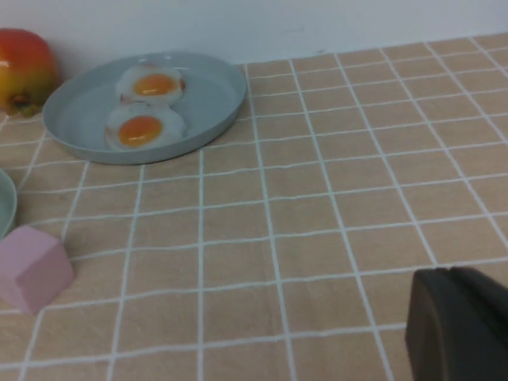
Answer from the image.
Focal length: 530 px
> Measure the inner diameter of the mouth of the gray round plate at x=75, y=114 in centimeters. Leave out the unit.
17.5
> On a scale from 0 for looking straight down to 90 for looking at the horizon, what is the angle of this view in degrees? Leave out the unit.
51
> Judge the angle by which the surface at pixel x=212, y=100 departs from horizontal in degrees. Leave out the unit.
4
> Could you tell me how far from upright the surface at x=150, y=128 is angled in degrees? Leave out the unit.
81
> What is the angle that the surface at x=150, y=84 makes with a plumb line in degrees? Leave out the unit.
84
